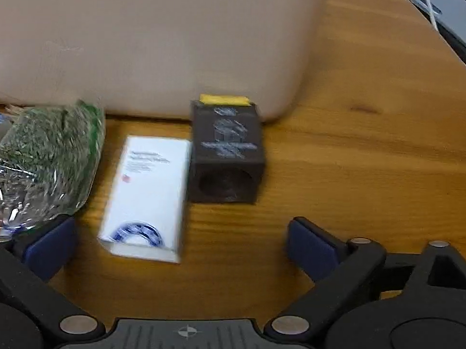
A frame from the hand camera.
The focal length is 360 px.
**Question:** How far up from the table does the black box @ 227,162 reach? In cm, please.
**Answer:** 3.3 centimeters

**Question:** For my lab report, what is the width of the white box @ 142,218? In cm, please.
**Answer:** 3.3 centimeters

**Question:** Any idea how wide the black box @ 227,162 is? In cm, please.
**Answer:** 3.1 centimeters

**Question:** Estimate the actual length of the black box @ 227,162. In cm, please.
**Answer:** 4.6 centimeters

